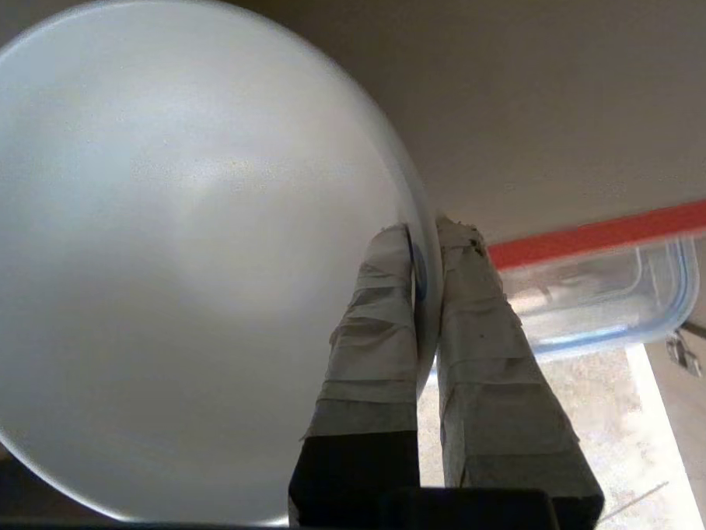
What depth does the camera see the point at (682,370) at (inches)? Roughly 18 in from the viewpoint.
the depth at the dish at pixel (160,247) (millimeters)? The camera is 156 mm from the dish at pixel (160,247).
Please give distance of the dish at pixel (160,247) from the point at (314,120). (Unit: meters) Around 0.06 m.
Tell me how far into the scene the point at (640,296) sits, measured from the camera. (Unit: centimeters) About 32 cm from the camera.
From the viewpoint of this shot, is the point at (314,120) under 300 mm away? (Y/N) Y
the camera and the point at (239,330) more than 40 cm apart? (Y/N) N
